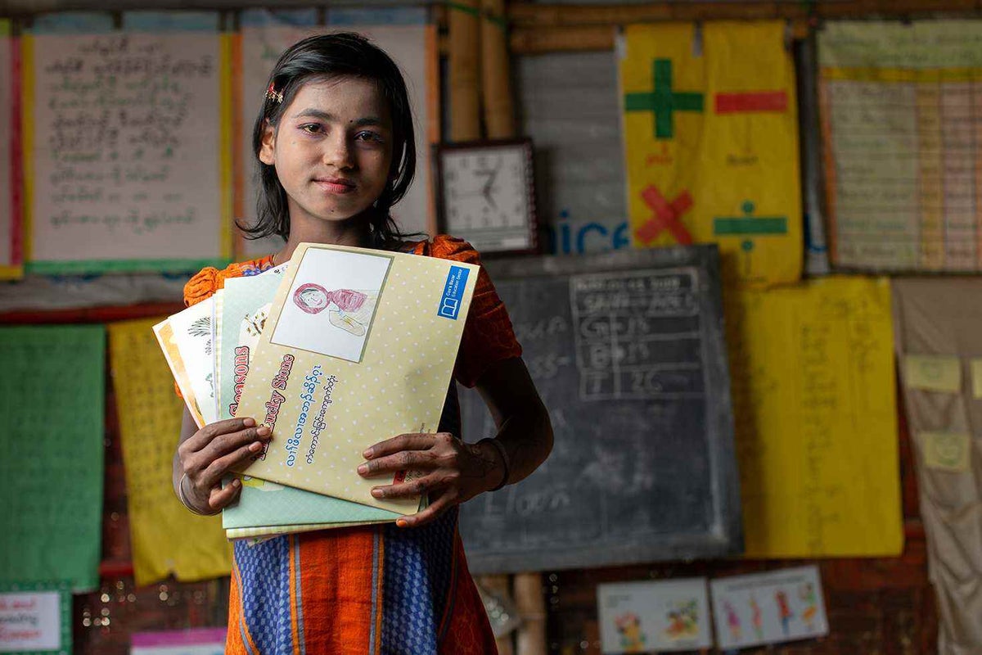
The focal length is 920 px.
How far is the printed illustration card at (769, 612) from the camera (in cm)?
251.4
